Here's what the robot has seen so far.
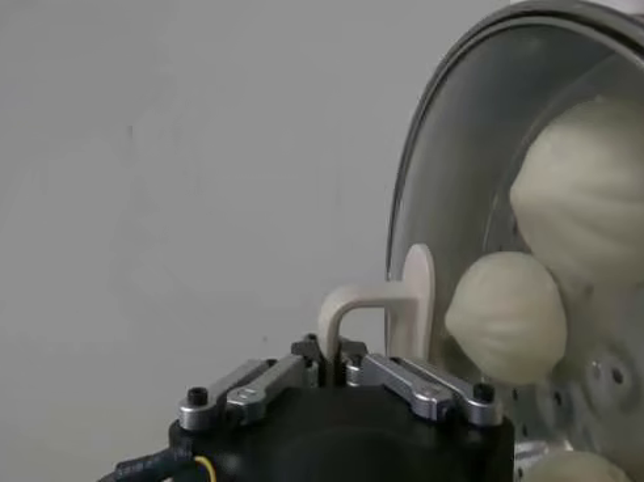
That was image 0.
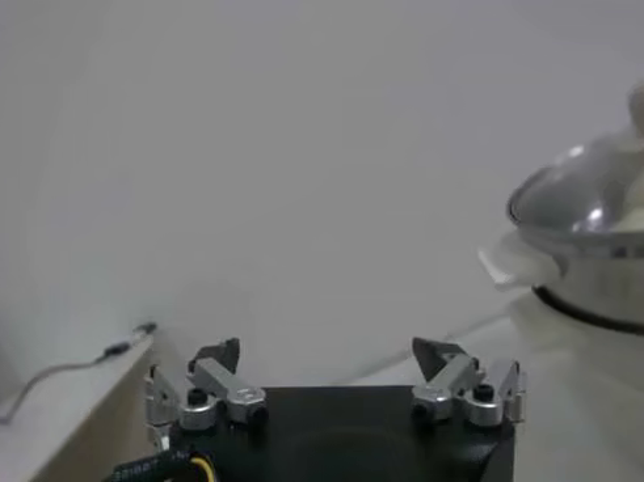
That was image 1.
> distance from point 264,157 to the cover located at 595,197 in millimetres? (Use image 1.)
407 millimeters.
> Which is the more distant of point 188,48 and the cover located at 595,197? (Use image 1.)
Point 188,48.
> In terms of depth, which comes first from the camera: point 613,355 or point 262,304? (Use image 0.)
Point 613,355.
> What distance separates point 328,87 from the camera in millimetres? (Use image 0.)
447 millimeters.
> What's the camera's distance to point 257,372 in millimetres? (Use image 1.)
689 millimeters.
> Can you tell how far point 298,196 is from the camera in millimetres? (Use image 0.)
467 millimeters.
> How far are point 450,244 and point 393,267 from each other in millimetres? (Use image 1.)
89 millimeters.
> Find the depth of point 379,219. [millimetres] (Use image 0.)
473 millimeters.
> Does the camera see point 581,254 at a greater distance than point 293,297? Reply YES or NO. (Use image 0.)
NO.
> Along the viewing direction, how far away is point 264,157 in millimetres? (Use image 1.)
620 millimeters.
